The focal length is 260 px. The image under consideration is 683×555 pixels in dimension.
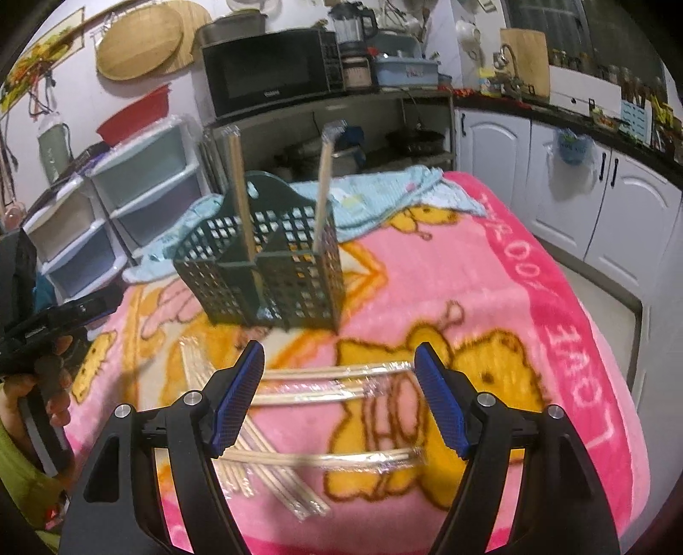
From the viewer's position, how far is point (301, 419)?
210 mm

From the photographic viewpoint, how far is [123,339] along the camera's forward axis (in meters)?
0.32

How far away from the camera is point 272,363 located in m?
0.26

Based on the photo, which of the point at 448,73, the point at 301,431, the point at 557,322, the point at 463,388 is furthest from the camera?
the point at 448,73

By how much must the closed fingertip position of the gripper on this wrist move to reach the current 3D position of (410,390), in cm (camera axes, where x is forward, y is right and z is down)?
(8.7, 6.3, 6.3)

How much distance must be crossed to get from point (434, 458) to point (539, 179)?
1.28 meters

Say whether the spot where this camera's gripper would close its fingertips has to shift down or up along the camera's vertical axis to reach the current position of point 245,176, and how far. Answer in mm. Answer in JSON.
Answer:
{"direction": "up", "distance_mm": 148}

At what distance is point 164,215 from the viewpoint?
68.7cm

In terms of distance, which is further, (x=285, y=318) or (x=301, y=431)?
(x=285, y=318)

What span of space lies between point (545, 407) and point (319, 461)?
0.21 metres

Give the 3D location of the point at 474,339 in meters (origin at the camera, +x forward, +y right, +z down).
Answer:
(0.242, 0.140, 0.061)

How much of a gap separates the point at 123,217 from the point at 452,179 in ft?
3.10

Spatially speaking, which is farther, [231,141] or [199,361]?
[199,361]

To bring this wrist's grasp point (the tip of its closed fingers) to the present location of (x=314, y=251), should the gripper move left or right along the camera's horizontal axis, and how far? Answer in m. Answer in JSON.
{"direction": "left", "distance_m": 0.021}

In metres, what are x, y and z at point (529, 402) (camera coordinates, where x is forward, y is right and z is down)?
(0.174, 0.175, 0.112)

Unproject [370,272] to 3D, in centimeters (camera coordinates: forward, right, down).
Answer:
(34.7, 4.2, -1.1)

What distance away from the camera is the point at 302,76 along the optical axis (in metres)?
0.65

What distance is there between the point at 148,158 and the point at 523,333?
35.95 inches

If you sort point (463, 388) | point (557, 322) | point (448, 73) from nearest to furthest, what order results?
1. point (463, 388)
2. point (557, 322)
3. point (448, 73)

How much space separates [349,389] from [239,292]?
0.500 feet

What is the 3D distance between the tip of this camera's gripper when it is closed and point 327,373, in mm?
124

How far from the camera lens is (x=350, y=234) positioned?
41.2 centimetres

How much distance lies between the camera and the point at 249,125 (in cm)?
64.0

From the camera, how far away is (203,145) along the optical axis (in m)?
0.68

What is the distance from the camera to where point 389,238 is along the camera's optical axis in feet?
1.31

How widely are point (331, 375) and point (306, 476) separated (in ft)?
0.33

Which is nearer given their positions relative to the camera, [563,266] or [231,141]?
[231,141]
